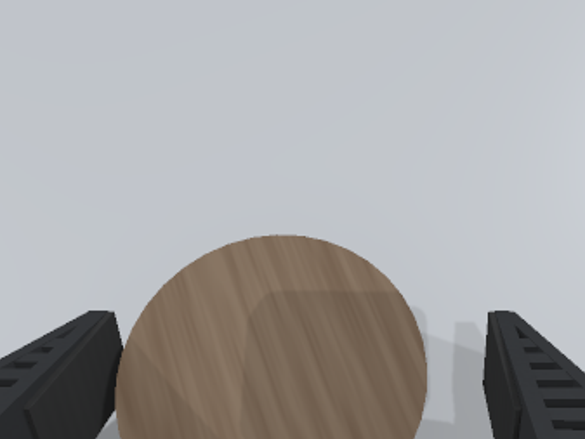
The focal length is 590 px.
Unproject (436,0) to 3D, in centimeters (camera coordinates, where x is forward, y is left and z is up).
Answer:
(18.9, -4.7, 7.0)

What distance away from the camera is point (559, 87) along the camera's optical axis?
0.551ft

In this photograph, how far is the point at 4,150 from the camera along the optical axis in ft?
0.588

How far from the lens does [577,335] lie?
0.133 meters

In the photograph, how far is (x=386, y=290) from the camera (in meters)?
0.108

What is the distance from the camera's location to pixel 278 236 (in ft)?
0.382

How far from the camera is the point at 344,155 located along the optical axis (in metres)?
0.166

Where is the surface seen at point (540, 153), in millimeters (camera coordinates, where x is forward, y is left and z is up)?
(158, -70, 19)

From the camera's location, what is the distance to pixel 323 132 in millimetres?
170

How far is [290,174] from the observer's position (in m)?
0.165
